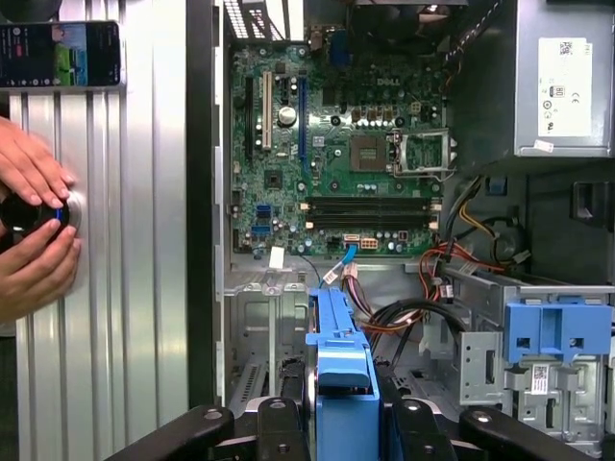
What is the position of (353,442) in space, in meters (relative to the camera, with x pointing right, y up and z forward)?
(0.015, -0.066, 0.120)

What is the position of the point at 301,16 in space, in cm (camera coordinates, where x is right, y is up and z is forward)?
(-0.6, 21.8, 37.6)

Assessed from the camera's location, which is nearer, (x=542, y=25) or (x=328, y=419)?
(x=328, y=419)

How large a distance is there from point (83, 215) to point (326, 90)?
33.0cm

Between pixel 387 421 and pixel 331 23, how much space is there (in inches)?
15.19

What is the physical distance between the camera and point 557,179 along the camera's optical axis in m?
0.393

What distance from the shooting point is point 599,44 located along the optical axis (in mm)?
298

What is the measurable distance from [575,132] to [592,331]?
0.159 meters

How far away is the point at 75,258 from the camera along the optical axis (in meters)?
0.453

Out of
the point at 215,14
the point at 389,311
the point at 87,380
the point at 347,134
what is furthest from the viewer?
the point at 87,380

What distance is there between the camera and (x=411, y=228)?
44.1 cm

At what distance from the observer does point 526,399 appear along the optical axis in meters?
0.308

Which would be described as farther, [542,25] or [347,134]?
[347,134]

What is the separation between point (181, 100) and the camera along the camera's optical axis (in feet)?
1.491

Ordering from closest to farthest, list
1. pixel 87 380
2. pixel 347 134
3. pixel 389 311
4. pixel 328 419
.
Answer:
pixel 328 419 < pixel 389 311 < pixel 347 134 < pixel 87 380

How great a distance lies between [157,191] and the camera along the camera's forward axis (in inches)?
18.09

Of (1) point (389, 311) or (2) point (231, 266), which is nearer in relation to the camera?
(1) point (389, 311)

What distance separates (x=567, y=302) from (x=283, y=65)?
367 millimetres

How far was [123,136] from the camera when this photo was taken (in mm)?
456

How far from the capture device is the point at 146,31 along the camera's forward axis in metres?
0.451

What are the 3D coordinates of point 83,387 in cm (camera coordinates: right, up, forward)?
(-28.0, -19.1, 47.0)

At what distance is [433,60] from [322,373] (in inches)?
16.62

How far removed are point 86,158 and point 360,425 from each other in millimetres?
467
